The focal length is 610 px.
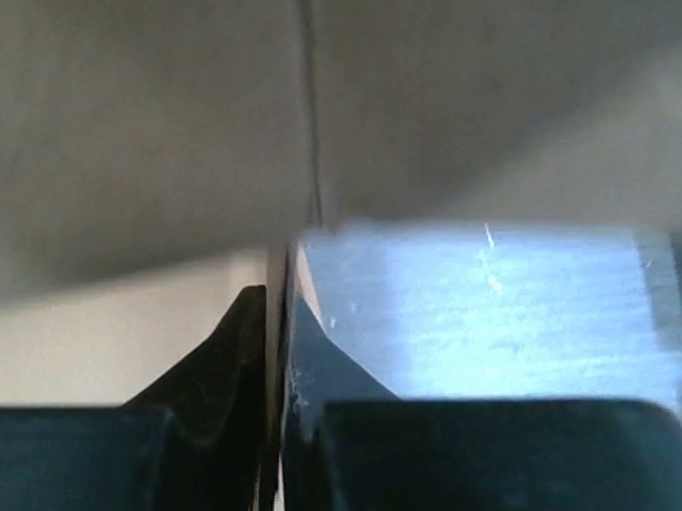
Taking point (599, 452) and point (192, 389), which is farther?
point (192, 389)

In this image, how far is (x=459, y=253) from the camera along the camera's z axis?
0.29 m

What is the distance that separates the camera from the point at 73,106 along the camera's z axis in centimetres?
30.5

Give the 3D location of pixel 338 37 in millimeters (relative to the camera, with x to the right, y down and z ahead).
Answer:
(-1, -114, 315)

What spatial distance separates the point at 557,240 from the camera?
298 millimetres

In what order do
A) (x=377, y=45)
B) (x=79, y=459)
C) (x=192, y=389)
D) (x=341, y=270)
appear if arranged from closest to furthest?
(x=79, y=459)
(x=192, y=389)
(x=341, y=270)
(x=377, y=45)

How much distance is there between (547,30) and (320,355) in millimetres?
289

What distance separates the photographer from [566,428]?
35 millimetres

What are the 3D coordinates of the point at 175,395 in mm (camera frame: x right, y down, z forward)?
(-22, 19, 81)

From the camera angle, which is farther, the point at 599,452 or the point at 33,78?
the point at 33,78

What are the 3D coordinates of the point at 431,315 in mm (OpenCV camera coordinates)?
(41, 27, 291)

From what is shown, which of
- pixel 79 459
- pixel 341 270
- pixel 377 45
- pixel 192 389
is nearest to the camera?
pixel 79 459

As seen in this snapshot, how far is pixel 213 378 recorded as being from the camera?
0.289 ft

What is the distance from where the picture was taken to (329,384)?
0.09m

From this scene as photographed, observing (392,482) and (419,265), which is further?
(419,265)

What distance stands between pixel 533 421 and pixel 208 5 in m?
0.32

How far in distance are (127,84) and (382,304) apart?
173mm

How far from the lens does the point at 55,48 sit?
0.30 meters

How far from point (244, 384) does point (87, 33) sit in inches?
11.02

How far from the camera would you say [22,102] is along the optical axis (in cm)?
30.3

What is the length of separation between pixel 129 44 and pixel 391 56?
0.453ft

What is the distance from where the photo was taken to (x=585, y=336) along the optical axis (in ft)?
0.97
